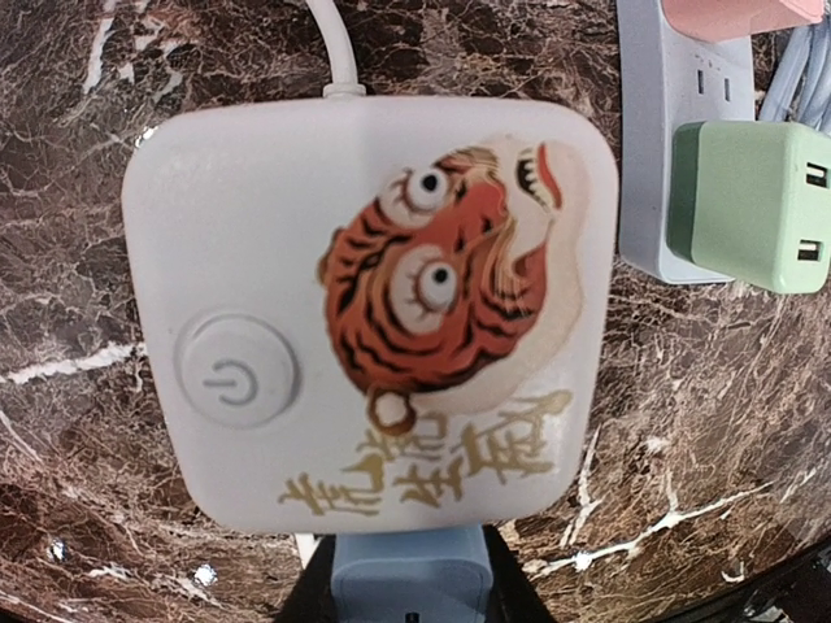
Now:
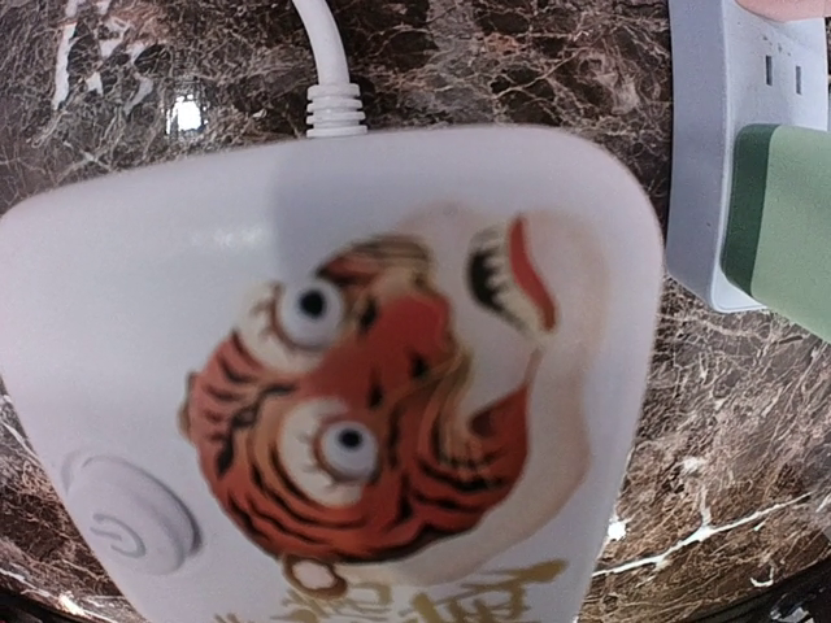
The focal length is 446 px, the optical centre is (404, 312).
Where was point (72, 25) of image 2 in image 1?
[109, 19]
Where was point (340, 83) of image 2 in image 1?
[353, 83]
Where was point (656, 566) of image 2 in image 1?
[628, 554]
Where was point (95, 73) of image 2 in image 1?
[128, 63]
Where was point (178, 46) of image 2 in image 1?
[208, 46]
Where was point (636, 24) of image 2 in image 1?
[592, 48]
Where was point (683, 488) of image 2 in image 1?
[649, 469]
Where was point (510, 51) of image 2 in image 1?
[488, 68]
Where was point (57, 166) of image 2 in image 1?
[82, 145]
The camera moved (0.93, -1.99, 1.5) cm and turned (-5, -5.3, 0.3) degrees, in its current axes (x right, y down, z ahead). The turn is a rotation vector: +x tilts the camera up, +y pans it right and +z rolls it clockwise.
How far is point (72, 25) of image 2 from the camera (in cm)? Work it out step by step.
Match in image 1: (109, 19)
Lens distortion: too large to triangulate
Depth ≈ 8.4 cm
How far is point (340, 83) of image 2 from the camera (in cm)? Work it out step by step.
Match in image 1: (353, 83)
Lens distortion: too large to triangulate
Depth ≈ 8.8 cm
